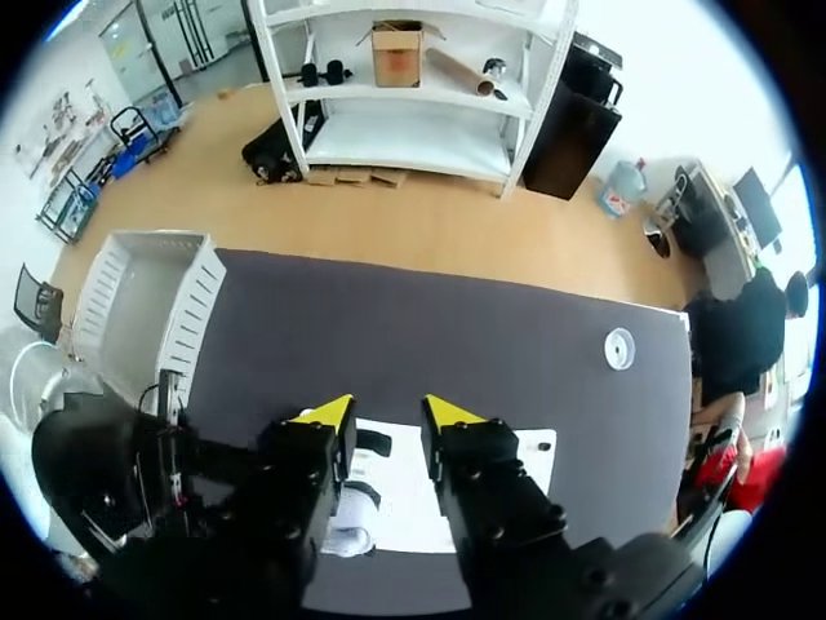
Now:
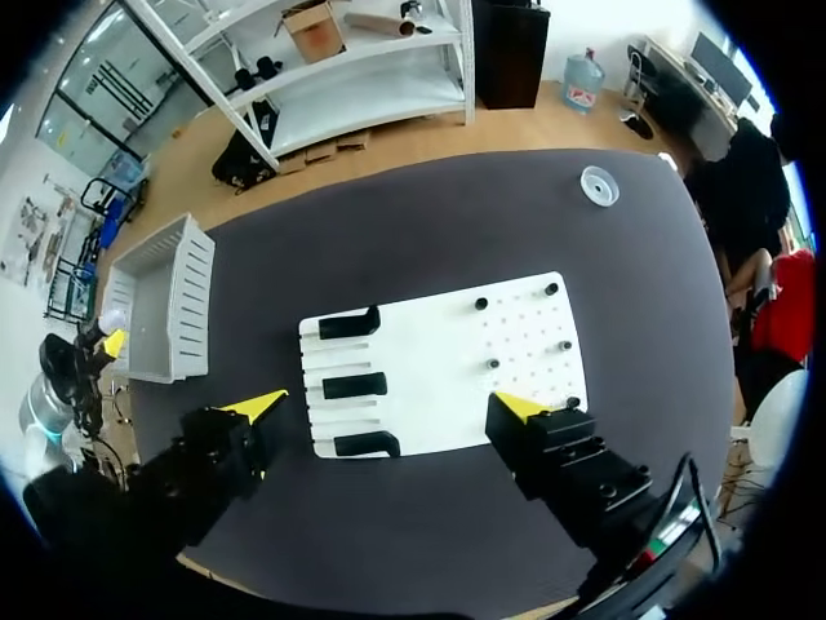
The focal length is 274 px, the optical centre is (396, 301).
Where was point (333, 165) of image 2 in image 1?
[360, 194]
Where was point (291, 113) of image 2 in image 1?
[339, 124]
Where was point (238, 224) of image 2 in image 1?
[256, 260]
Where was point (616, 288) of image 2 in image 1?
[596, 448]
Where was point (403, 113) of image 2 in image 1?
[446, 167]
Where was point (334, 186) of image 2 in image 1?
[373, 269]
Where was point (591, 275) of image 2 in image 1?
[581, 435]
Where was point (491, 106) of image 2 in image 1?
[530, 187]
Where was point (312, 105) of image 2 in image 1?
[362, 124]
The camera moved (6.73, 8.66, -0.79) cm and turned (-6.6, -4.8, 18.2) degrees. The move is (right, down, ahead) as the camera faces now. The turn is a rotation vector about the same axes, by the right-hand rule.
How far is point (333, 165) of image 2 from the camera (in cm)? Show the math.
In image 1: (360, 194)
Lens distortion: too large to triangulate
Estimated depth ≈ 132.0 cm
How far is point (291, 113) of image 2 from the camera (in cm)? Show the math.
In image 1: (339, 124)
Lens distortion: too large to triangulate
Estimated depth ≈ 132.3 cm
